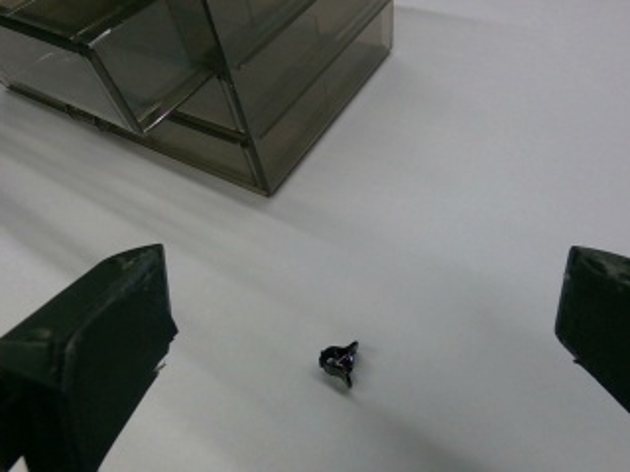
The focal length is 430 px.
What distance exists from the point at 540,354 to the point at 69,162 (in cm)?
25.6

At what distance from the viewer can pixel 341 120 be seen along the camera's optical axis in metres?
0.235

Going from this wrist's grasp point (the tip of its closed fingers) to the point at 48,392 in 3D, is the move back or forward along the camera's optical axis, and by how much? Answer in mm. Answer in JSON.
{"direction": "back", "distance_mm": 56}

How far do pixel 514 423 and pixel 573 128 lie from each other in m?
0.148

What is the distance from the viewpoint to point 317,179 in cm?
21.2

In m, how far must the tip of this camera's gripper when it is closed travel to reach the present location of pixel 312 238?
0.081

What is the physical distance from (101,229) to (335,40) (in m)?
0.147

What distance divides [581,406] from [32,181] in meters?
0.280

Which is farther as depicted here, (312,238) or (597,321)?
(312,238)

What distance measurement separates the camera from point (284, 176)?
0.691ft

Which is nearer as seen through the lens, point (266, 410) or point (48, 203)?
point (266, 410)

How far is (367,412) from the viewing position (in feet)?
0.481

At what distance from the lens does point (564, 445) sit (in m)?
0.132

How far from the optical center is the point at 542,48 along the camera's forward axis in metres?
0.247

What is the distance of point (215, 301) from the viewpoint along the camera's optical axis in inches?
7.10

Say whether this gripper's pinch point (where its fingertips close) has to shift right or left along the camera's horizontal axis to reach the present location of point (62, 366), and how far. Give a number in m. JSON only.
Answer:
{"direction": "left", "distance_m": 0.044}

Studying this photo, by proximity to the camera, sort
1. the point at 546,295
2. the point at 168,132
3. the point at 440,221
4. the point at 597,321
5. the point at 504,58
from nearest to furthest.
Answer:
1. the point at 597,321
2. the point at 546,295
3. the point at 440,221
4. the point at 168,132
5. the point at 504,58

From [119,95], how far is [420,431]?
0.465 feet

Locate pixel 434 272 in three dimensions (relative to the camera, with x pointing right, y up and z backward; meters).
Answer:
(0.049, -0.015, -0.174)

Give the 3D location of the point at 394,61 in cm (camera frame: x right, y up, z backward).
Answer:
(4.9, 10.6, -25.9)

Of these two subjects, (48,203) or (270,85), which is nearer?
(270,85)

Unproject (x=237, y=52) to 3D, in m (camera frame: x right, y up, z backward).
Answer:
(-0.028, 0.066, -0.153)

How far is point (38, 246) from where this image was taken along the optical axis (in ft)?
0.698

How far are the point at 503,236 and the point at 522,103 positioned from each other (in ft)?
0.291

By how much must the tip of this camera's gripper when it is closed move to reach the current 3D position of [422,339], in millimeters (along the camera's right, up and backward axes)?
(29, -32, -46)

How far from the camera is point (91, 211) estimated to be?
0.222 m

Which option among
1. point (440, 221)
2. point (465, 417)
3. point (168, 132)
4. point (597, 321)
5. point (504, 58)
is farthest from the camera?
point (504, 58)
